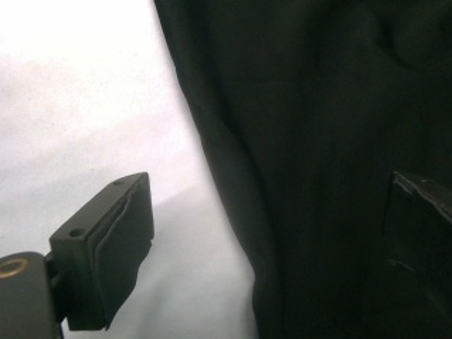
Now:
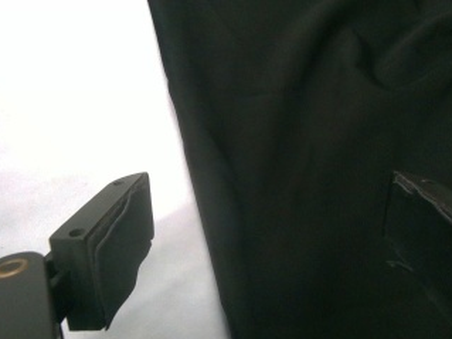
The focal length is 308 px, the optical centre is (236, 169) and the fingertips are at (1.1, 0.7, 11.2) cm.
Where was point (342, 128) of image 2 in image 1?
[364, 114]
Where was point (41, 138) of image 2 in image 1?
[44, 120]
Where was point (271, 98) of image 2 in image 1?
[286, 84]
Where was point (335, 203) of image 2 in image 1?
[360, 196]
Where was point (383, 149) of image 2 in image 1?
[409, 137]
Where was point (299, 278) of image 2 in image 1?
[325, 277]
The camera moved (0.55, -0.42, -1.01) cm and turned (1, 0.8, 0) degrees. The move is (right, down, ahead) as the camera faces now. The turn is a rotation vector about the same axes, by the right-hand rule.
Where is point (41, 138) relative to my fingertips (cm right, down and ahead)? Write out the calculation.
In image 1: (44, 120)
Lens distortion: small
With the camera's turn undone = (44, 120) rotated by (-1, -0.8, 0) degrees = (38, 125)
Disparity in y = 125 - 138 = -13 px
Pixels from centre = 125 - 169 = -44 px
Depth = (focal length × move down - pixels from centre × move ahead) / disparity = (308 × (-0.42) - (-44) × (-1.01)) / (-13) = (-129.36 - 44.44) / (-13) = -173.8 / (-13) = 13.4 cm
Right of the camera = (x - centre x) × depth / focal length = (41 - 236) × 13.4 / 308 = -8.5 cm
Down from the camera = (y - centre y) × depth / focal length = (138 - 169) × 13.4 / 308 = -1.3 cm
Offset = (right, down, depth) - fingertips = (-8.5, -1.3, 13.4) - (1.1, 0.7, 11.2) = (-9.6, -2.0, 2.2) cm
Would closing now pinch that exact spot? no
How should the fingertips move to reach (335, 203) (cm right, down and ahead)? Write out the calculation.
In image 1: (360, 196)
Lens distortion: small
With the camera's turn undone = (360, 196) rotated by (-1, -0.8, 0) degrees = (355, 201)
Disparity in x = 355 - 335 = 20 px
Pixels from centre = 355 - 236 = 119 px
Depth = (focal length × move right - pixels from centre × move ahead) / disparity = (308 × 0.55 - 119 × (-1.01)) / 20 = (169.4 - (-120.19)) / 20 = 289.59 / 20 = 14.5 cm
Right of the camera = (x - centre x) × depth / focal length = (335 - 236) × 14.5 / 308 = 4.7 cm
Down from the camera = (y - centre y) × depth / focal length = (203 - 169) × 14.5 / 308 = 1.6 cm
Offset = (right, down, depth) - fingertips = (4.7, 1.6, 14.5) - (1.1, 0.7, 11.2) = (3.6, 0.9, 3.3) cm
Would closing now pinch that exact spot? no
